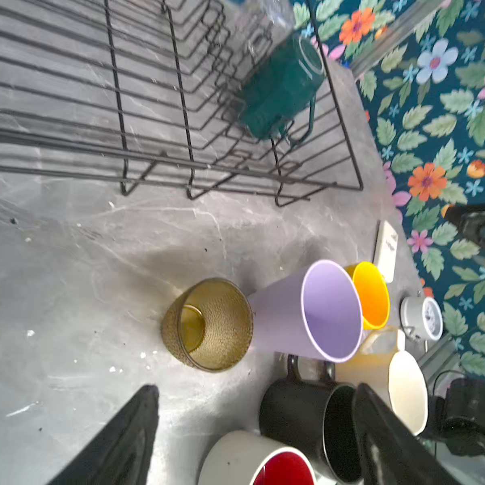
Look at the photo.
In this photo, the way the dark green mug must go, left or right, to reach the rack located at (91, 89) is left.
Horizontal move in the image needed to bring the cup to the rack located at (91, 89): left.
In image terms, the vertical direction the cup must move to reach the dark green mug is up.
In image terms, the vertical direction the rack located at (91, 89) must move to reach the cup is down.
